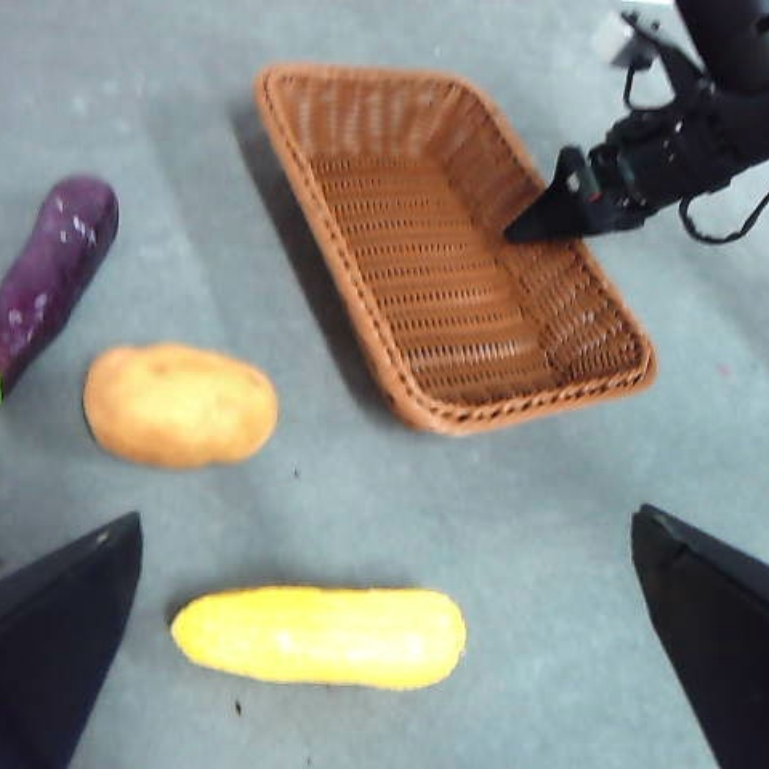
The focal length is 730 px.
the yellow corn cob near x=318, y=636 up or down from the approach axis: Down
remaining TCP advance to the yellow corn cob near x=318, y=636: 14 centimeters
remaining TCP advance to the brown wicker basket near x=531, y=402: 26 centimeters
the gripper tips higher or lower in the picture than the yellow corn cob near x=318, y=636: Higher
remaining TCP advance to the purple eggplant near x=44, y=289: 25 centimeters
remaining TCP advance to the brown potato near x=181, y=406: 20 centimeters
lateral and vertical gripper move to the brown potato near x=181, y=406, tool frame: Left by 10 centimeters, then down by 6 centimeters
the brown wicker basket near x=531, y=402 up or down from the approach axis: Down
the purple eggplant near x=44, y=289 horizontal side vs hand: Left
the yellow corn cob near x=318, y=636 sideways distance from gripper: Left by 3 centimeters
